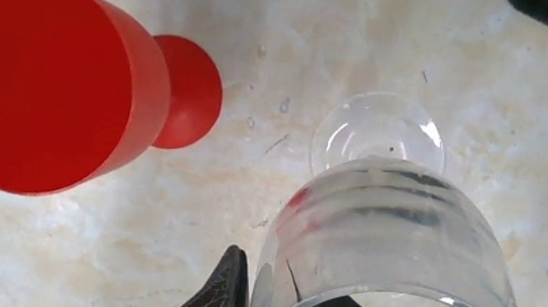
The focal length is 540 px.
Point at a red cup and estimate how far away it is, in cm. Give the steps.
Position in the image: (47, 88)
Edges: (12, 191), (106, 3)
Size in pixels = sqrt((106 - 12)^2 + (191 - 3)^2) = 210 px
Real size: about 7.8 cm
Depth = focal length * real size / size in pixels = 540 * 7.8 / 210 = 20.1 cm
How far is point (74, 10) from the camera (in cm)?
18.8
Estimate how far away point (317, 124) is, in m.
0.35
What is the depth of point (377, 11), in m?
0.34
